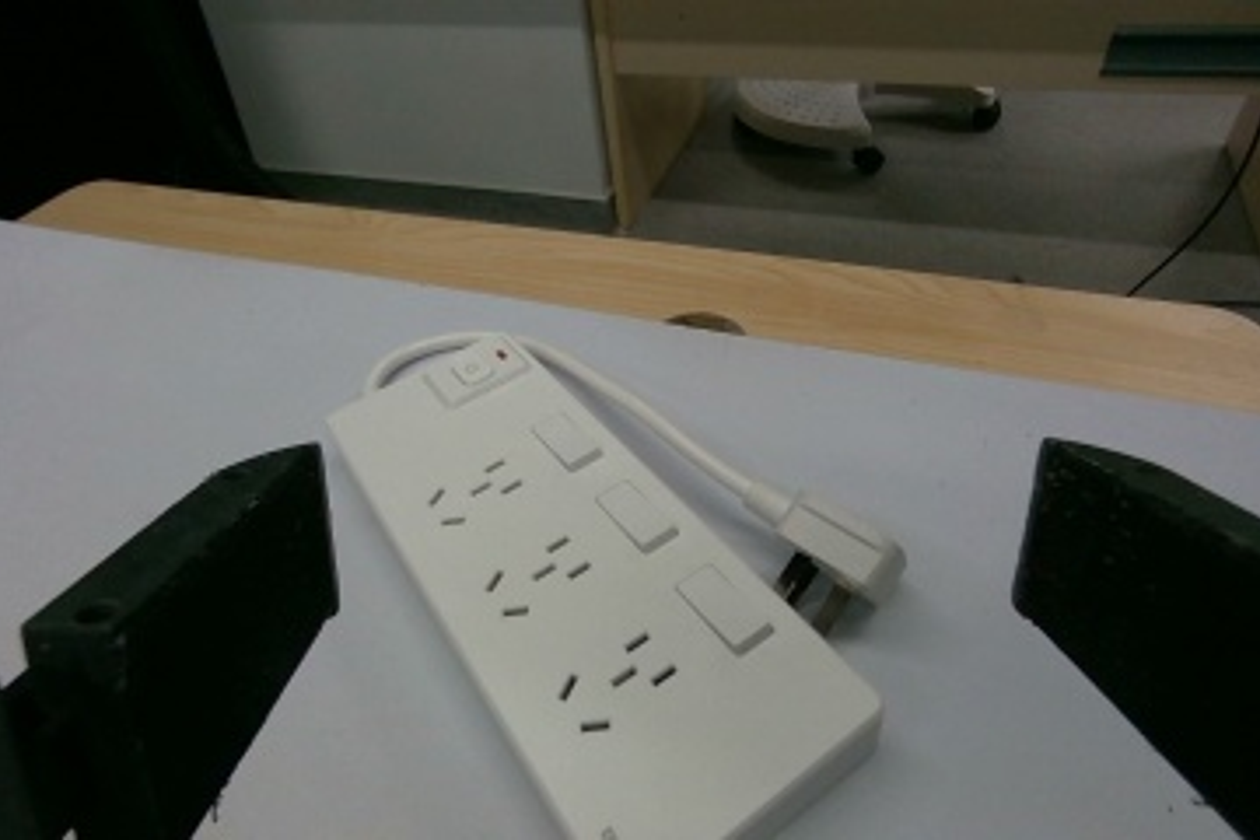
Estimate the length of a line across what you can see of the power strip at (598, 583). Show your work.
True size ≈ 11.1 cm
Edge pixels: (463, 664), (764, 485)
Apparent size = √((764 - 463)² + (664 - 485)²) = 350 px
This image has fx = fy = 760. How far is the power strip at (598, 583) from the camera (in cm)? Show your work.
Distance = focal length · true size / apparent size = 760 · 11.1 / 350 = 24.1 cm
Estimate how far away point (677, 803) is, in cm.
18.6
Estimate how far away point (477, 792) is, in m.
0.217
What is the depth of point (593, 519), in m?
0.251
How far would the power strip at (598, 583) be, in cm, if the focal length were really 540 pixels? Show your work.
Distance = focal length · true size / apparent size = 540 · 11.1 / 350 = 17.1 cm
